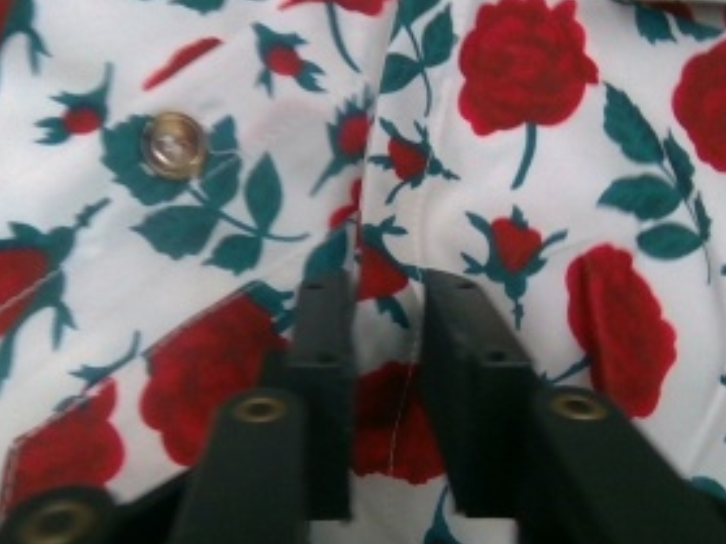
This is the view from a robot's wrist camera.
**Question:** does the spot at pixel (542, 201) sit closer to the lens than the spot at pixel (3, 488) does
A. Yes B. No
**Answer:** B.

**Question:** Can you see whether the spot at pixel (664, 170) or the spot at pixel (165, 402) is farther from the camera?
A. the spot at pixel (165, 402) B. the spot at pixel (664, 170)
**Answer:** B.

**Question:** I want to know how far the spot at pixel (165, 433) is from the camera.
A. 1 in B. 2 in C. 4 in D. 8 in
**Answer:** C.

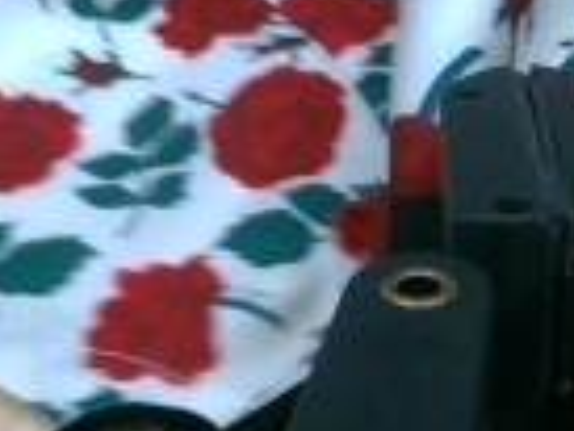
**Question:** does the spot at pixel (517, 102) sit closer to the lens than the spot at pixel (316, 140) does
A. Yes B. No
**Answer:** A.

**Question:** Can you see whether the spot at pixel (10, 64) or the spot at pixel (421, 295) is farther from the camera?
A. the spot at pixel (10, 64) B. the spot at pixel (421, 295)
**Answer:** A.

**Question:** I want to know how far the spot at pixel (571, 94) is from the camera.
A. 9 in B. 43 in C. 20 in D. 4 in
**Answer:** D.

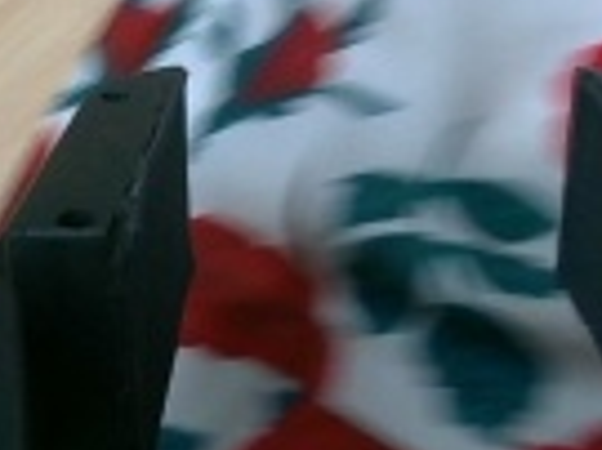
**Question:** does the spot at pixel (78, 309) sit closer to the lens than the spot at pixel (416, 225) does
A. No B. Yes
**Answer:** B.

**Question:** I want to know how far the spot at pixel (497, 429) is from the camera.
A. 2 in B. 3 in C. 1 in D. 4 in
**Answer:** D.

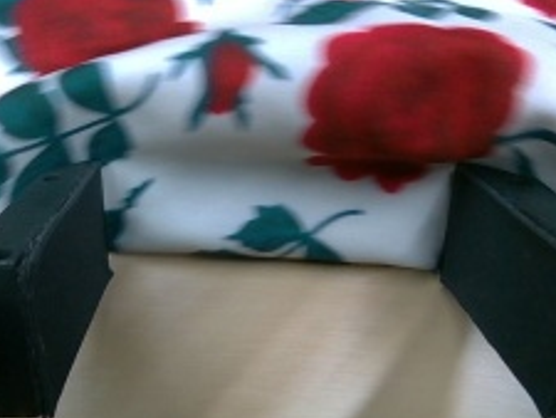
**Question:** I want to know how far the spot at pixel (11, 171) is from the camera.
A. 2 in B. 3 in
**Answer:** B.

